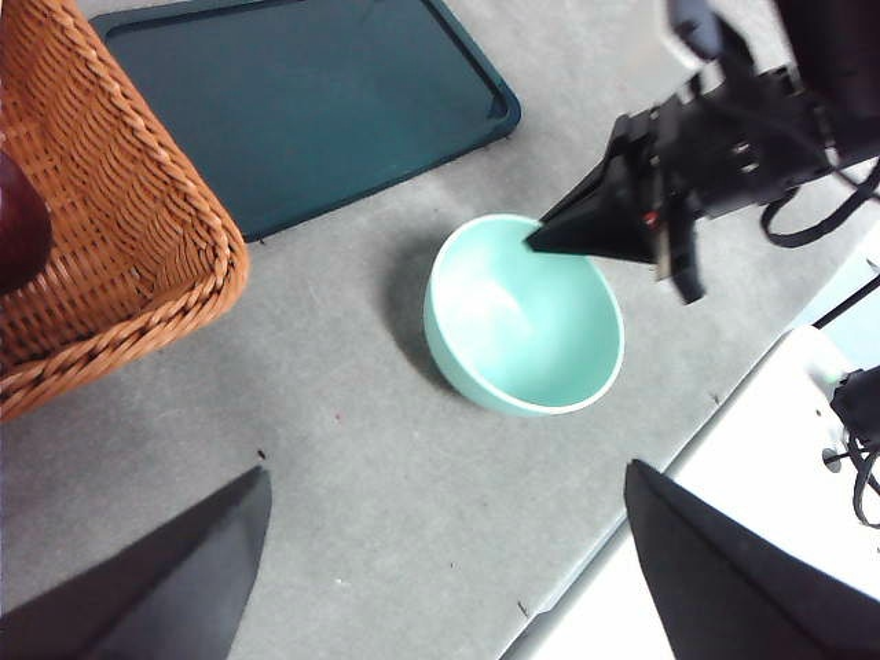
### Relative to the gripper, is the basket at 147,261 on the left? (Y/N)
Y

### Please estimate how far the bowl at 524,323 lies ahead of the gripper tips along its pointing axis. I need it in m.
~0.28 m

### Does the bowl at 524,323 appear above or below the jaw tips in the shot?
Above

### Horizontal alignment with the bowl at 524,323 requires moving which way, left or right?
Right

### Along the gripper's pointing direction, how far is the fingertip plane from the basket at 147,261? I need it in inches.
~8 in

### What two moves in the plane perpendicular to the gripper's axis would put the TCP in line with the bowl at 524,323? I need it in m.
0.05 m right, 0.07 m down

